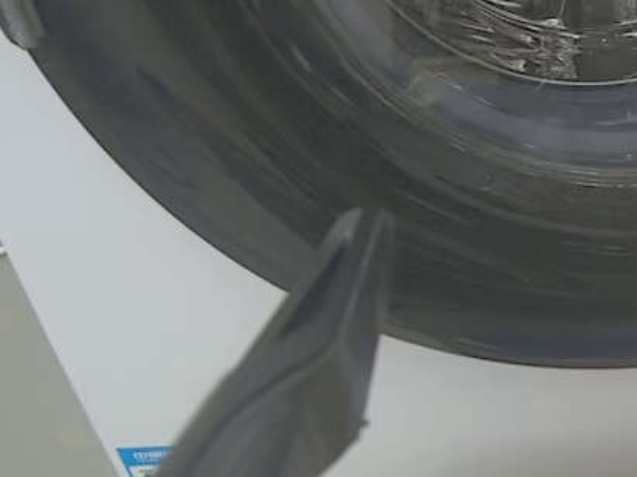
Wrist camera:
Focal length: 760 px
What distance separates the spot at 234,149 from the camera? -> The spot at 234,149 sits about 33.7 cm away.
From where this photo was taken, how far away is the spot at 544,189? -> 34.9 cm.
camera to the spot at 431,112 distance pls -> About 35.8 cm.
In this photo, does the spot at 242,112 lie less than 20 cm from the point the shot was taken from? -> no
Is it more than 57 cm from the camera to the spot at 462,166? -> no
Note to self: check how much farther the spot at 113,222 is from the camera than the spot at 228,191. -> Close to 6.4 cm.
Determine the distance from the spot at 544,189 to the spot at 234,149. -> ~13.7 cm
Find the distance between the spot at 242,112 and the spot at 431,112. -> The distance is about 8.5 cm.
